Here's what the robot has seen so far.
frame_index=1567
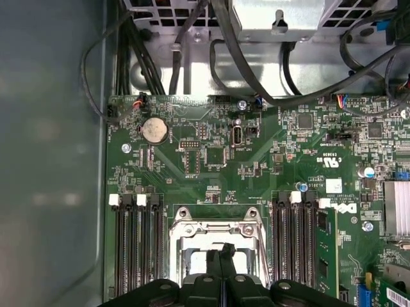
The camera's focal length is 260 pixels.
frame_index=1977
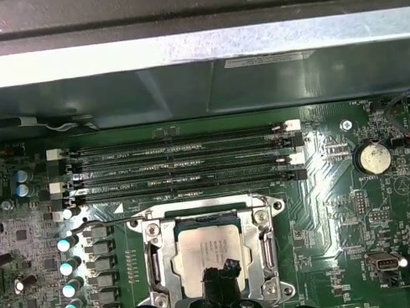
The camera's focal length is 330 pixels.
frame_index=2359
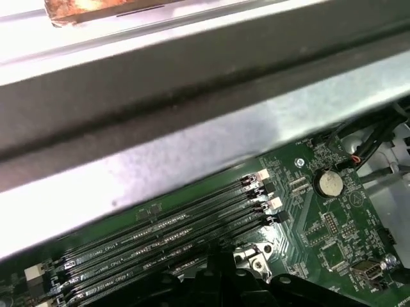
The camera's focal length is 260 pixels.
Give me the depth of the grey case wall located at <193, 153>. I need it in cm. Close to 3.2 cm.
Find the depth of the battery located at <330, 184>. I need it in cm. It's about 19.3 cm away.
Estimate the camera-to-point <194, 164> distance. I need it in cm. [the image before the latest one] I'd estimate 22.0 cm.
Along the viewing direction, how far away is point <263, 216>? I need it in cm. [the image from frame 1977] 21.5 cm, roughly.
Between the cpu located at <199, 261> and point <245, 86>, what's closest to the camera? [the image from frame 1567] The nearer one is the cpu located at <199, 261>.
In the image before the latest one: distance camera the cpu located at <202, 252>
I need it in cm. It's roughly 21.1 cm from the lens.
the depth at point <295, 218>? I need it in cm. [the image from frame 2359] The depth is 19.0 cm.
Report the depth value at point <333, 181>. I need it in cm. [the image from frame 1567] It's roughly 20.7 cm from the lens.
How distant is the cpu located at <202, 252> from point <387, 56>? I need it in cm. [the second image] approx 14.8 cm
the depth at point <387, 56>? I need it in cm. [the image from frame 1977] Around 13.4 cm.
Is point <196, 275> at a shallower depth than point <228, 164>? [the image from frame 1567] yes
